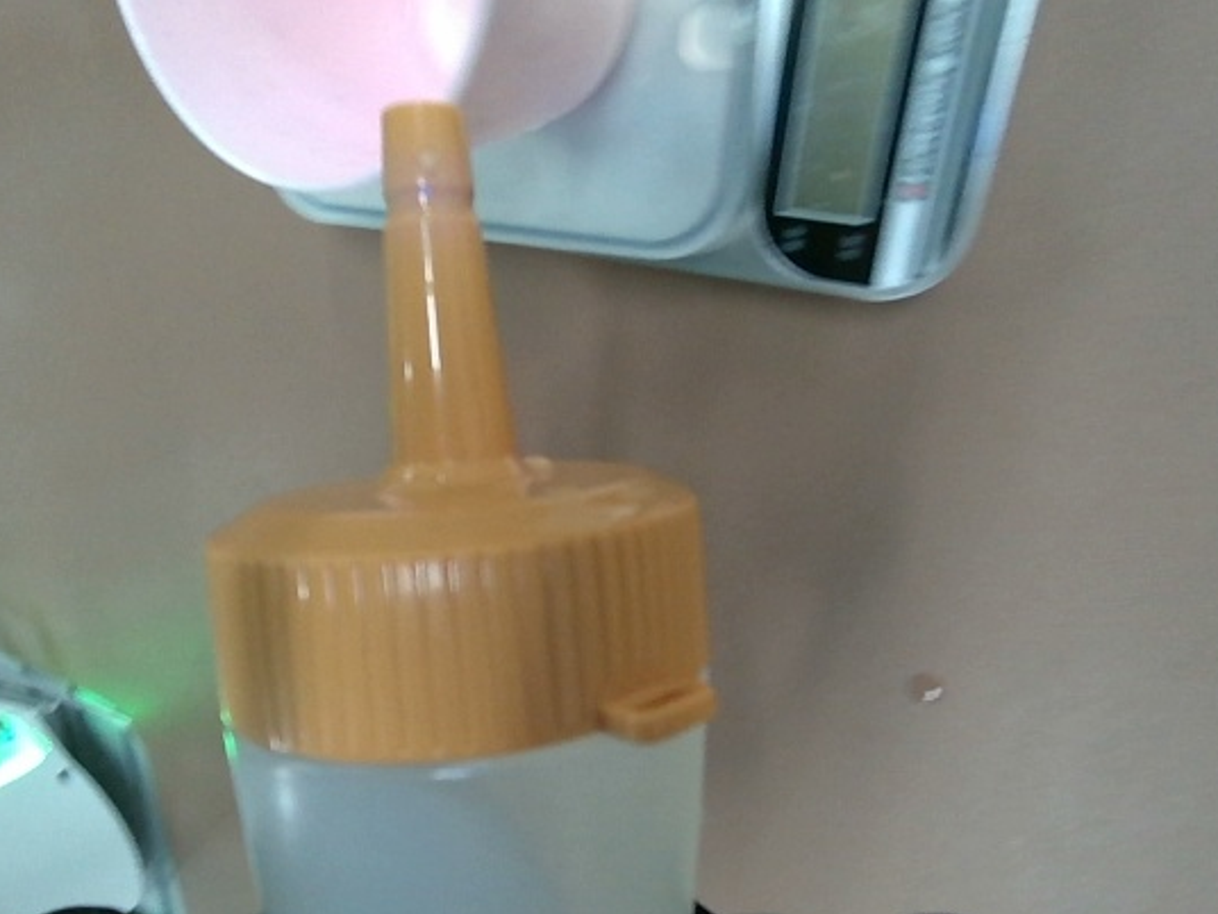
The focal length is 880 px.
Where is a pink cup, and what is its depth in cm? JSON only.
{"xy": [282, 80], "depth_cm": 15.7}
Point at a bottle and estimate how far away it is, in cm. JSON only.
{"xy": [464, 637], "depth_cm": 9.1}
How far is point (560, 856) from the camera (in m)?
0.100
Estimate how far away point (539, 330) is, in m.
0.288
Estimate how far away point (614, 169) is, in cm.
21.8
